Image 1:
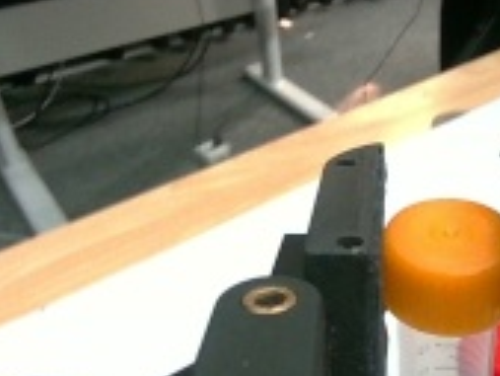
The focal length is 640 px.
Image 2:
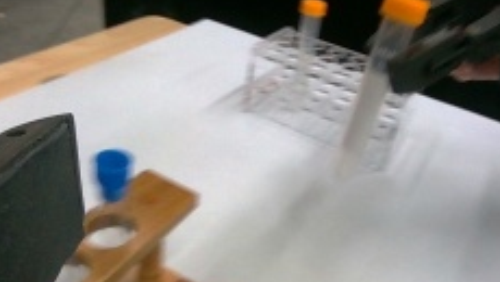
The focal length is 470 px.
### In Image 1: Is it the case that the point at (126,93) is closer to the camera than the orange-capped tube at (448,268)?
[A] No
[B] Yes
[A]

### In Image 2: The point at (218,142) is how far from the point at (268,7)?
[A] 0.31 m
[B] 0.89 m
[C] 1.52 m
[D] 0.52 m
[B]

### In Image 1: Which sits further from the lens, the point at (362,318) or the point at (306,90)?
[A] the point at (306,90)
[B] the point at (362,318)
[A]

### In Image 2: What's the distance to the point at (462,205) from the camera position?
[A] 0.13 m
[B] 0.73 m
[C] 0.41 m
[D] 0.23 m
[C]

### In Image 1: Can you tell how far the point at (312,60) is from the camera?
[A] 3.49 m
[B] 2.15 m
[B]

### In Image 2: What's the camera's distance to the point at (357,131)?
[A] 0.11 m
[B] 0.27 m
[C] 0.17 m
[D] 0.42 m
[B]

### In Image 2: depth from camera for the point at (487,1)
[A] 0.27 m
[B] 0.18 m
[A]

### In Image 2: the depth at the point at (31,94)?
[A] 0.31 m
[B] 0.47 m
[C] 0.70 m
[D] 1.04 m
[B]

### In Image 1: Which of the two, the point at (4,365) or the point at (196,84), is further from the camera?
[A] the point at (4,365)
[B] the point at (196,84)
[B]

